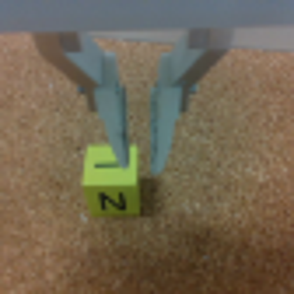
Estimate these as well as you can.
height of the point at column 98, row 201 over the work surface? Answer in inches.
Approximately 0.8 inches.

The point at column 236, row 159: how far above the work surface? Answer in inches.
Approximately 0.0 inches.

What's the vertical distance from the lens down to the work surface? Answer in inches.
Approximately 8.7 inches.

